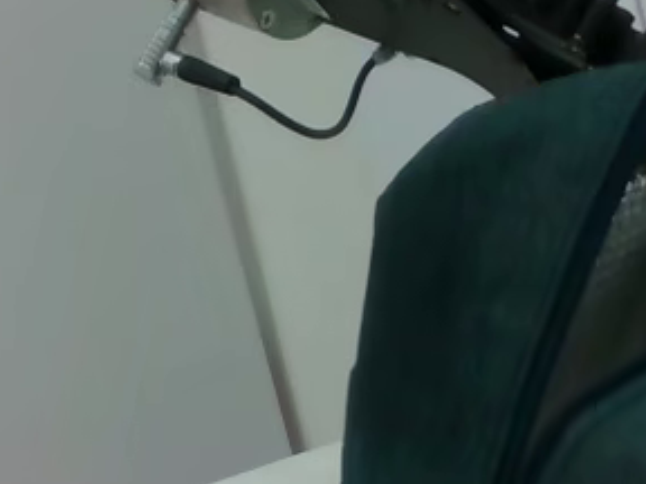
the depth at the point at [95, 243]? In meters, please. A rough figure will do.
I'd say 1.4 meters.
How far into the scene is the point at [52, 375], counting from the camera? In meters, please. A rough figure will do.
1.4 meters.
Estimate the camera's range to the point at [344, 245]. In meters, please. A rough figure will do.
Looks like 1.2 meters.
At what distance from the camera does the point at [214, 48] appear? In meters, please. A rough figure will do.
Its depth is about 1.4 meters.
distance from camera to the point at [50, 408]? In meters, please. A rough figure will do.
The camera is 1.4 meters from the point at [50, 408].
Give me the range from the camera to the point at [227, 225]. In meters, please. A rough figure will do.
The depth is 1.4 meters.
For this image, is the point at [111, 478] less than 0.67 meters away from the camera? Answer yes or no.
No
